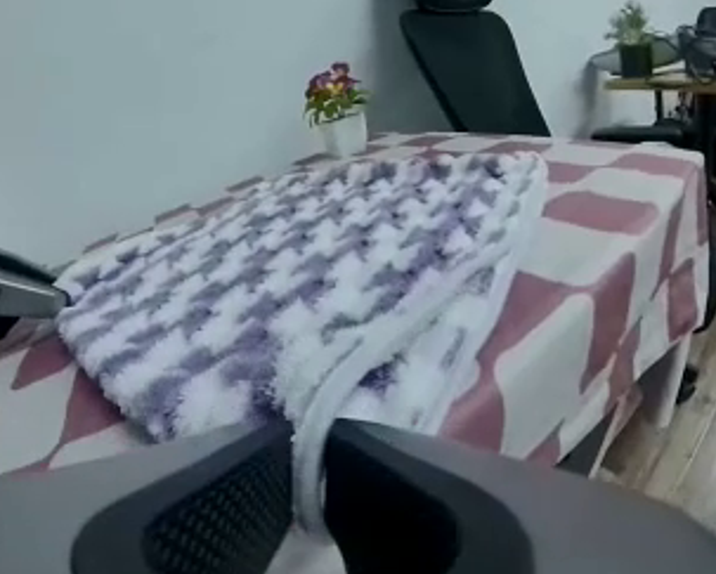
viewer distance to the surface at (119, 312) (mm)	213
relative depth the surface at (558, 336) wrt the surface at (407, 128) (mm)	-689
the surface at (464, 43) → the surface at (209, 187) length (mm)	665
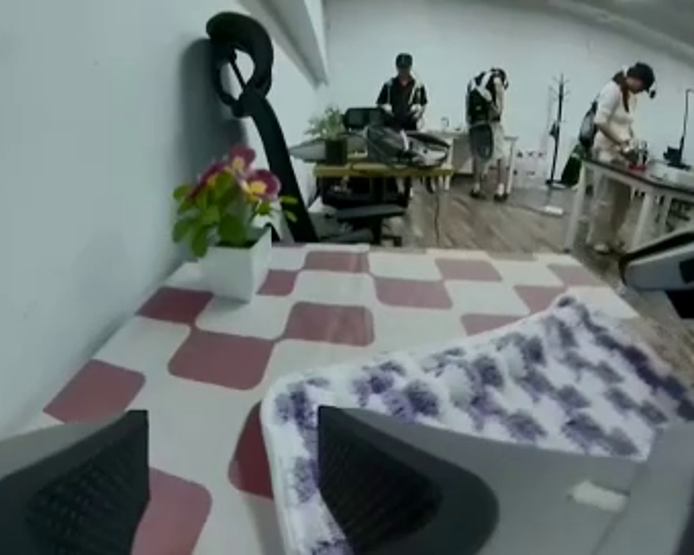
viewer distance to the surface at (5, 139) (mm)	135
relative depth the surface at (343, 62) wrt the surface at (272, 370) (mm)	3723
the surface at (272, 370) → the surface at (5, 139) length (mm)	309
